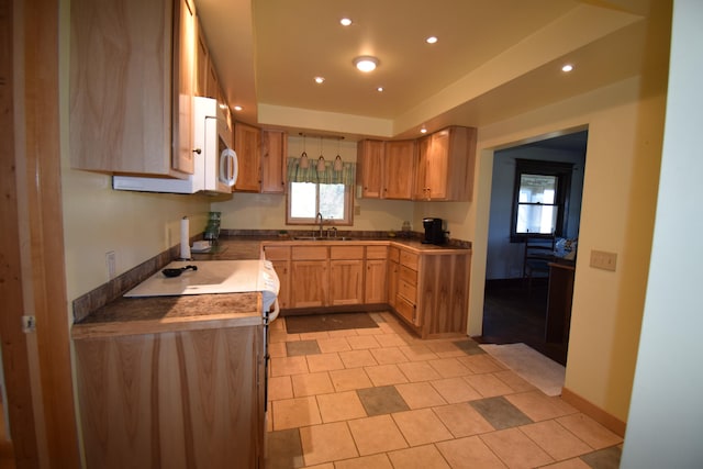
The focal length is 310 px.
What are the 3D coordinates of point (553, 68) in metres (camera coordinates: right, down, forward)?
(1.22, -1.01, 1.89)

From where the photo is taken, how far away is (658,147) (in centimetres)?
182

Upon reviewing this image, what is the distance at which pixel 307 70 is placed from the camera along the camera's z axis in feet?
8.64

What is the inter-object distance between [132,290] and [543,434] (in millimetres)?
2515

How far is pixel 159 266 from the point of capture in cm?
201

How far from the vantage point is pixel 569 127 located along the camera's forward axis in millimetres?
2361

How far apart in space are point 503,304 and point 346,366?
2.93 metres

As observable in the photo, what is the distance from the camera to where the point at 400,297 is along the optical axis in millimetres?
3740

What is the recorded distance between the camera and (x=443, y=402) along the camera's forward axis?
7.38 ft

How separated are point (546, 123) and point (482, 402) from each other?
7.36ft

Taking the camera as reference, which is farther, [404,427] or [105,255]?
[404,427]

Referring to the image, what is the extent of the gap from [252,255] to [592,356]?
8.81 ft

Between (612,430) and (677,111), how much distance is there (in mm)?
2307

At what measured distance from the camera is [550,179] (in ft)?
18.2

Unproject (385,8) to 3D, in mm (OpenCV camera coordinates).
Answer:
(189, -1280, 1759)

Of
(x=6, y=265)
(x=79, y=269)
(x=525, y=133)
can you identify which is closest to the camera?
(x=6, y=265)

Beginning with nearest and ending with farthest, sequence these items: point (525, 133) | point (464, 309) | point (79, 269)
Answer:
1. point (79, 269)
2. point (525, 133)
3. point (464, 309)

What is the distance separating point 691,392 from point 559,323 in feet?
9.73

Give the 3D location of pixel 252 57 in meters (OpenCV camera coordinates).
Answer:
(-0.65, -1.16, 2.04)

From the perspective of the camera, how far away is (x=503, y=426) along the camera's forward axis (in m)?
2.02

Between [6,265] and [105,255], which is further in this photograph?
[105,255]

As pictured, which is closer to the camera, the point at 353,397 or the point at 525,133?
the point at 353,397

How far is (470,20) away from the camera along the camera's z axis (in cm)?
182
